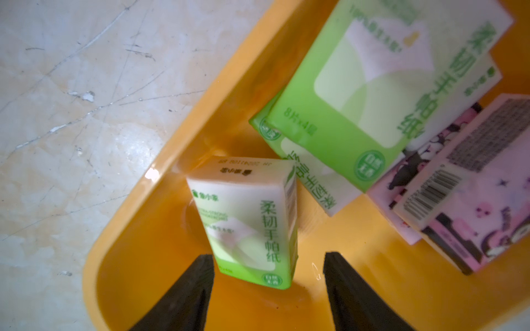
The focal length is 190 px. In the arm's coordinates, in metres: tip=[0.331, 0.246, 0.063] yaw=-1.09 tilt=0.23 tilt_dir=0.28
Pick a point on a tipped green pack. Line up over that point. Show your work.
Tipped green pack: pixel (252, 226)
Where the gripper would land: (266, 261)
Error right in the picture: about -0.007 m
Error up in the picture: about 0.021 m
Picture right, in the arm's axes = (cos(yaw), sin(yaw)) = (cos(-1.09), sin(-1.09)) = (0.462, -0.887)
Picture up, in the arm's axes = (-sin(yaw), cos(yaw)) = (0.887, 0.462)
Move = error right * picture right + error up * picture up = -0.007 * (0.462, -0.887) + 0.021 * (0.887, 0.462) = (0.015, 0.016) m
Target = tip + move = (0.331, 0.246) + (0.015, 0.016) = (0.346, 0.262) m
Length of the move = sqrt(0.015^2 + 0.016^2) = 0.022 m
Lined up before moving (within 0.02 m)? 0.022 >= 0.02, so no
